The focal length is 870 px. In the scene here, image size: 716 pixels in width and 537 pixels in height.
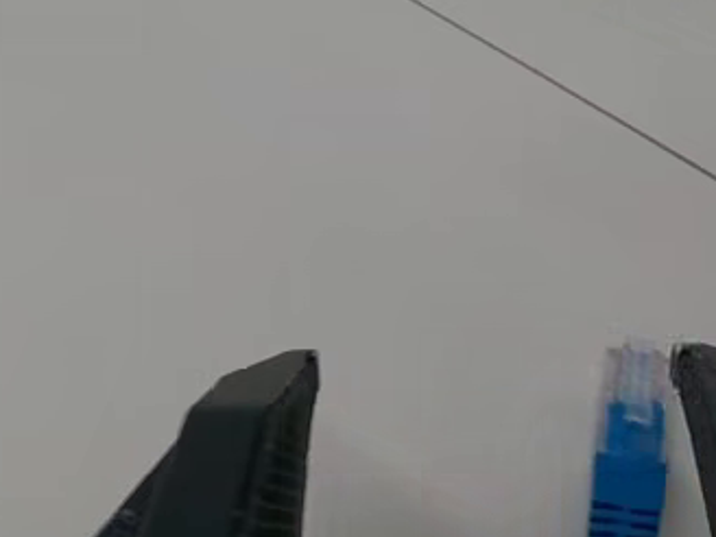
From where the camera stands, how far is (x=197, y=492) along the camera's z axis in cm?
6.9

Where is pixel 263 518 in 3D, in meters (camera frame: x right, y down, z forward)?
(-0.008, 0.020, 0.070)

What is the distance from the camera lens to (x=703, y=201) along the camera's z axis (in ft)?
0.653

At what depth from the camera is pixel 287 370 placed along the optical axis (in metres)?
0.093

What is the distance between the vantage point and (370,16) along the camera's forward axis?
230mm

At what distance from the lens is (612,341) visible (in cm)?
16.8

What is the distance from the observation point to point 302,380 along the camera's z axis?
0.301 ft

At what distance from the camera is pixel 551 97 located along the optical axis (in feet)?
0.711

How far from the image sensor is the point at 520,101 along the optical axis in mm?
215

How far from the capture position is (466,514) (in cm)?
13.8
